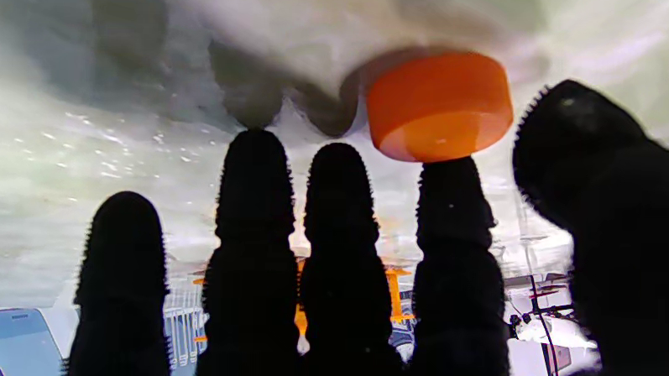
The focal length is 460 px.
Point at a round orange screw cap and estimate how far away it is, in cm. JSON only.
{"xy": [441, 107], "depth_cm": 9.5}
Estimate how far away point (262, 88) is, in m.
0.104
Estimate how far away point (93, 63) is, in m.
0.088
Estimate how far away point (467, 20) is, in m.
0.088
